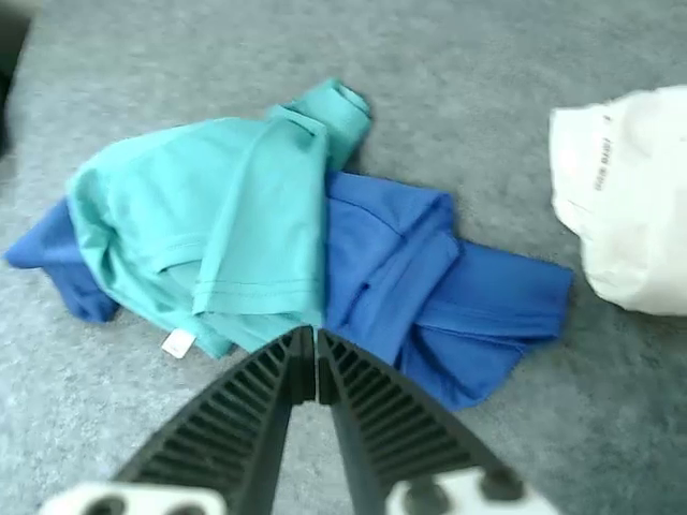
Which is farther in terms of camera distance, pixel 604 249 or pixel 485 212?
pixel 485 212

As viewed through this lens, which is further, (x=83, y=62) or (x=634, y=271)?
(x=83, y=62)

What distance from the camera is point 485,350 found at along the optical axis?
0.246 metres

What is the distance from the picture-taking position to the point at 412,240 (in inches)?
10.23

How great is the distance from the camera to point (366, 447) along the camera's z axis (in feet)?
0.286

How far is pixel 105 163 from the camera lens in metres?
0.308

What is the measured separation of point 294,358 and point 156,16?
425 mm

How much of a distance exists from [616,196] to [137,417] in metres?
0.306

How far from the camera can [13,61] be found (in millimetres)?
506

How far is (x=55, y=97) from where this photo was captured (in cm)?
44.8

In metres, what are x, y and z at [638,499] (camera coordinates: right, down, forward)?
(0.133, 0.108, 0.216)

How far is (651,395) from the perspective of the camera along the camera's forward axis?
22.7 cm

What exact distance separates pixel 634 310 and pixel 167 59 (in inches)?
15.32

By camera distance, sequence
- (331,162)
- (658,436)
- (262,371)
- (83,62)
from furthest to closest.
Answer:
(83,62), (331,162), (658,436), (262,371)

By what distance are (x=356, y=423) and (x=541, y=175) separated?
0.226 metres

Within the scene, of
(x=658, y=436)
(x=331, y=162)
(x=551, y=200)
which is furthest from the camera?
(x=331, y=162)

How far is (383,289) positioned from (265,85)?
0.200 meters

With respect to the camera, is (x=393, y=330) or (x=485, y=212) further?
(x=485, y=212)

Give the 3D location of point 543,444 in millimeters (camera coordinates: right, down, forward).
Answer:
(98, 90, 235)

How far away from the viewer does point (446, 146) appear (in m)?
0.300

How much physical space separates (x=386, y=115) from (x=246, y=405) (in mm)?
260

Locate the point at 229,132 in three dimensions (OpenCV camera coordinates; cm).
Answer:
(-7.0, -7.8, 30.3)

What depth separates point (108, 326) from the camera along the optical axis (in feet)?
1.138
